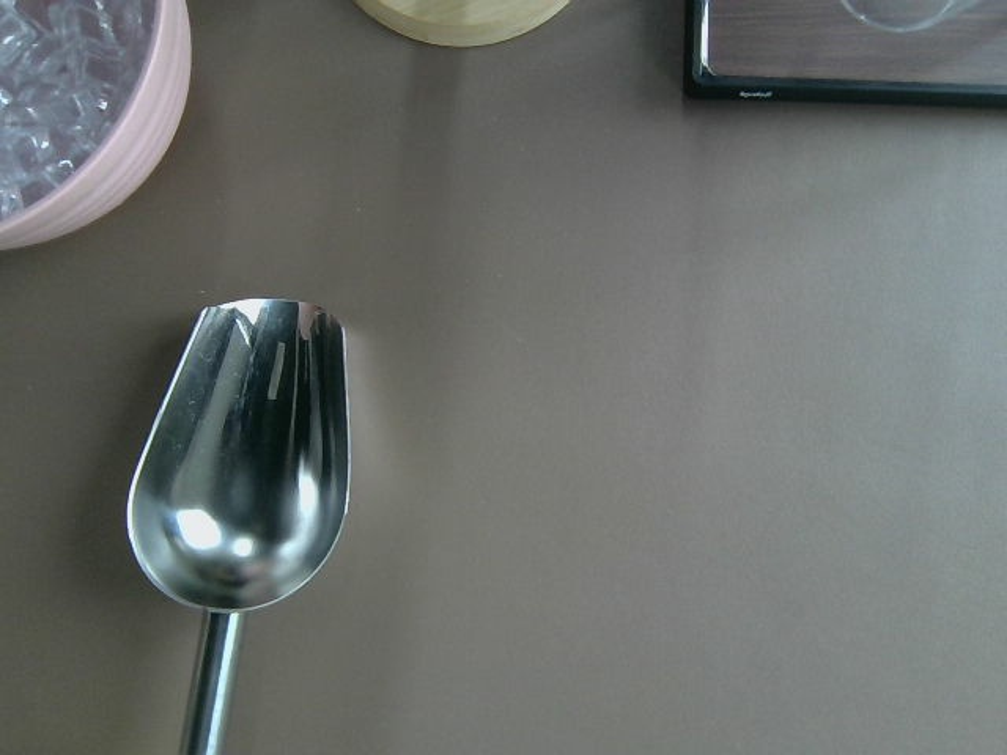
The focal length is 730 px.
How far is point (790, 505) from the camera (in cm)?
36.9
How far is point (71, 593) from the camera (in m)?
0.37
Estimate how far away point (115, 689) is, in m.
0.36
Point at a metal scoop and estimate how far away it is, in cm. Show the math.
Pixel: (244, 474)
Endpoints: (130, 484), (324, 559)
Span in the image = √((324 − 130)² + (559 − 484)²) = 208 px
True span ≈ 9.6 cm
Distance = focal length × true span ÷ span in the image = 730 × 9.6 ÷ 208 = 33.7 cm
